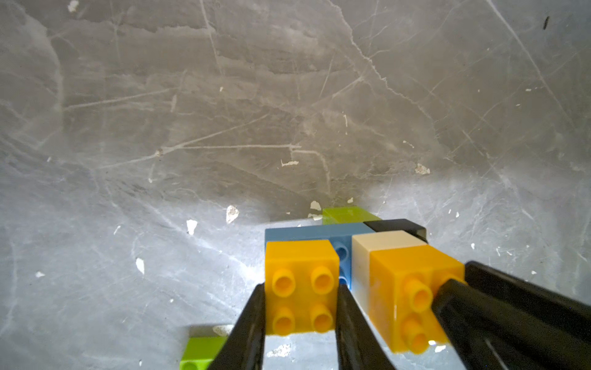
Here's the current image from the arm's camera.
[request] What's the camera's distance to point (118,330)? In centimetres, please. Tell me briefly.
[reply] The depth of point (118,330) is 15.0 cm.
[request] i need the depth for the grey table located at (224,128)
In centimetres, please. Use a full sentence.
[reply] The z-distance from the camera to the grey table located at (224,128) is 15.0 cm.
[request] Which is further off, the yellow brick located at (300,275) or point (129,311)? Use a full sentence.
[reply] From the camera's viewpoint, the farther of the yellow brick located at (300,275) and point (129,311) is point (129,311).
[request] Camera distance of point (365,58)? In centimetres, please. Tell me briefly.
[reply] The depth of point (365,58) is 16.5 cm.
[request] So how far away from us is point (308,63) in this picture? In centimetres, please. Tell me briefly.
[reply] The camera sees point (308,63) at a depth of 15.7 cm.
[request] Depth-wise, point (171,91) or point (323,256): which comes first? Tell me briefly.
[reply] Depth-wise, of point (171,91) and point (323,256), the nearer is point (323,256).
